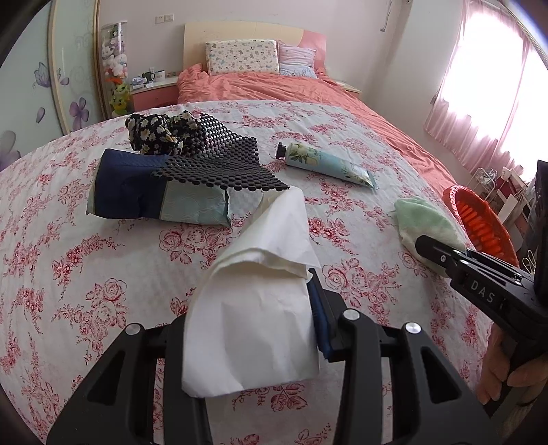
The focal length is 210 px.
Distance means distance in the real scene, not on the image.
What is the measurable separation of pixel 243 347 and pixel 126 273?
0.103 m

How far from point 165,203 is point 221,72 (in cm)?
184.9

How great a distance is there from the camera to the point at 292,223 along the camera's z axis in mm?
101

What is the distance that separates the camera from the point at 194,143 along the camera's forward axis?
18.7 centimetres

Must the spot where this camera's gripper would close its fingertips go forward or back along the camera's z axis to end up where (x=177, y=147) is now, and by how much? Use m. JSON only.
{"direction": "forward", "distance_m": 0.024}

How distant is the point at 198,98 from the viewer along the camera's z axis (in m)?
1.020

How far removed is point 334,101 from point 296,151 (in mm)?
1456

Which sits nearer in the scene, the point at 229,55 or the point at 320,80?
the point at 229,55

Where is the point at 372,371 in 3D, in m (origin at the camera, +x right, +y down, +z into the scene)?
(0.029, 0.043, 0.045)

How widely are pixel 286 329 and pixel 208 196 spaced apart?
108 millimetres

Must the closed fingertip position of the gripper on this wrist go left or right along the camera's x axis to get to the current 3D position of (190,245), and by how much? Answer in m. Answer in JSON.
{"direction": "left", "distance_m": 0.057}

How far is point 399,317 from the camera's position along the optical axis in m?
0.124

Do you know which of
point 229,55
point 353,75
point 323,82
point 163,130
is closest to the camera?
point 163,130

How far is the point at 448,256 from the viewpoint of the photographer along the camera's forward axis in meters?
0.120

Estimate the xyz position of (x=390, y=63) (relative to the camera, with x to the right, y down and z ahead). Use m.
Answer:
(1.674, -2.289, 2.008)

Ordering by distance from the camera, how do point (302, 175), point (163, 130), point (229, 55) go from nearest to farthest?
point (163, 130)
point (302, 175)
point (229, 55)

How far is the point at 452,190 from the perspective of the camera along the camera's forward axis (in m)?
0.292

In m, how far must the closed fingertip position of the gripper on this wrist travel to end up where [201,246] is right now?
0.053

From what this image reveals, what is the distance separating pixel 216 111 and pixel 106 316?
30.7cm

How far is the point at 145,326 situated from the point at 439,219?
0.240 meters

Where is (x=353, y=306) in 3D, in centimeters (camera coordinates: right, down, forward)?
(5.5, 5.6, 12.7)

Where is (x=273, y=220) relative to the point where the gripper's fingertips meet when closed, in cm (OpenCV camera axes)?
(0.0, -3.6, -3.3)

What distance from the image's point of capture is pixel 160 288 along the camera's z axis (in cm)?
11.6

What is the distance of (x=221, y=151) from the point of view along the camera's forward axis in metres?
0.208

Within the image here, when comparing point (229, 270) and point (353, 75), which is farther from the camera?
point (353, 75)

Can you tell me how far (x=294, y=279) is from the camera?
0.086m

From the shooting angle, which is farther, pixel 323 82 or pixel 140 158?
pixel 323 82
